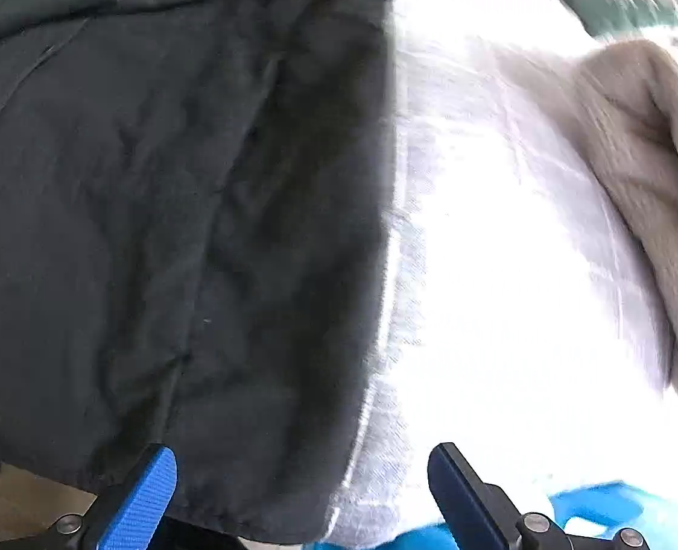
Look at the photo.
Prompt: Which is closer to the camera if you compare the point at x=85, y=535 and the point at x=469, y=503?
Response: the point at x=85, y=535

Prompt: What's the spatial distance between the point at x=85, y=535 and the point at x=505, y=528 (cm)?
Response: 9.8 centimetres

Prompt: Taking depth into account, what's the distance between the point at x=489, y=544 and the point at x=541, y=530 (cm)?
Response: 1.3 centimetres

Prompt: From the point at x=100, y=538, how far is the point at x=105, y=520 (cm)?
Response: 0.7 centimetres

